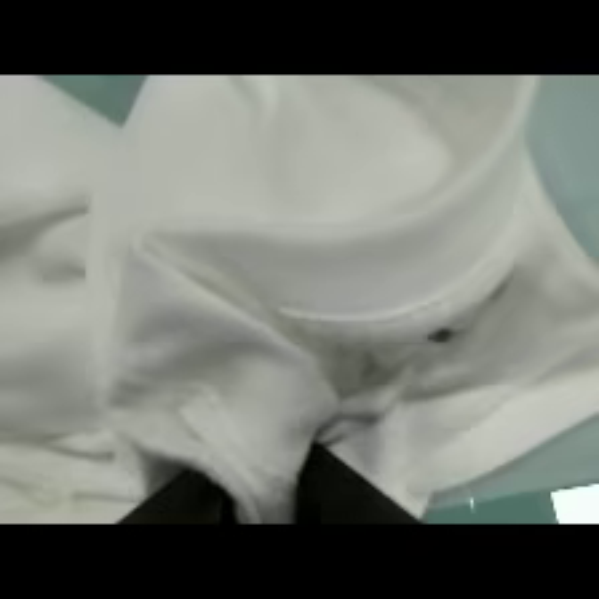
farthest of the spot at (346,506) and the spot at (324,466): The spot at (324,466)
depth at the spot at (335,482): 15.5 cm
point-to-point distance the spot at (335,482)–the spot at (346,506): 1.5 cm
